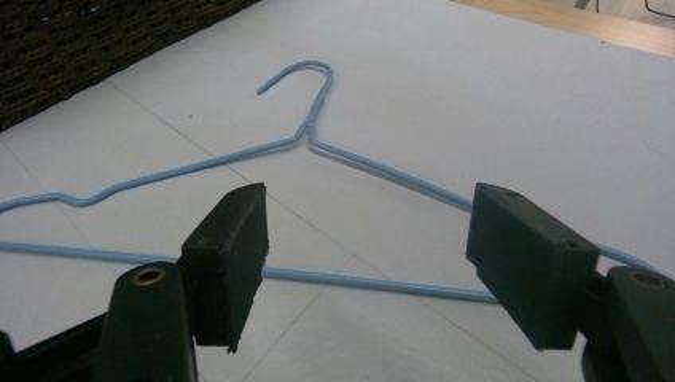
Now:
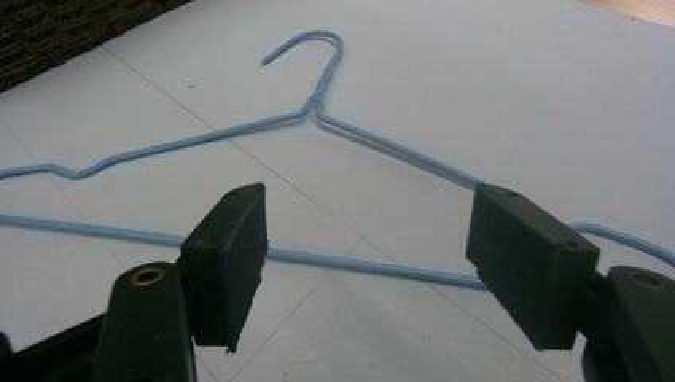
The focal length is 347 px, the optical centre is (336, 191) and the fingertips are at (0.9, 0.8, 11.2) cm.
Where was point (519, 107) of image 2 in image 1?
[499, 128]
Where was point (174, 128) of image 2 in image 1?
[175, 156]
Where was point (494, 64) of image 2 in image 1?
[474, 88]
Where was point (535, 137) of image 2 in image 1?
[515, 156]
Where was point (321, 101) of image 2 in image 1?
[313, 127]
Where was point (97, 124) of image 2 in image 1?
[103, 154]
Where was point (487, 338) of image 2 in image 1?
[474, 347]
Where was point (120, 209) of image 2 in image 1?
[124, 234]
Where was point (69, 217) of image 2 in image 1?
[76, 243]
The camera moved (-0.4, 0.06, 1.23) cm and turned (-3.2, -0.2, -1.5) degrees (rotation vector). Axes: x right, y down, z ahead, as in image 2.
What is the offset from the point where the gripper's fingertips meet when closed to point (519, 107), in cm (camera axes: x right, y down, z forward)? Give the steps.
Match in image 1: (499, 128)
Lens distortion: small
Corrected for the turn = (499, 128) rotated by (3.2, 0.2, 1.5) degrees = (504, 112)
Disparity in x = 504 - 519 = -15 px
Pixels from centre = 504 - 336 = 168 px
Depth = (focal length × move right - pixels from centre × move ahead) / disparity = (347 × (-0.4) - 168 × 1.23) / (-15) = (-138.8 - 206.64) / (-15) = -345.44 / (-15) = 23.0 cm
Right of the camera ≈ 12.2 cm
Down from the camera ≈ -5.7 cm
From the fingertips = (right, down, depth) - fingertips = (12.2, -5.7, 23.0) - (0.9, 0.8, 11.2) = (11.3, -6.5, 11.8) cm
Between the fingers? no
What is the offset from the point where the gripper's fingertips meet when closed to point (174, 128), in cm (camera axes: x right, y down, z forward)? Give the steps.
Match in image 1: (175, 156)
Lens distortion: small
Corrected for the turn = (175, 156) rotated by (3.2, 0.2, 1.5) degrees = (176, 132)
Disparity in y = 132 - 128 = 4 px, too small to triangulate
Depth ≈ 23.3 cm
Right of the camera = (x - centre x) × depth / focal length = (174 - 336) × 23.3 / 347 = -10.9 cm
Down from the camera = (y - centre y) × depth / focal length = (128 - 191) × 23.3 / 347 = -4.2 cm
From the fingertips = (right, down, depth) - fingertips = (-10.9, -4.2, 23.3) - (0.9, 0.8, 11.2) = (-11.8, -5.0, 12.1) cm
Between the fingers? no
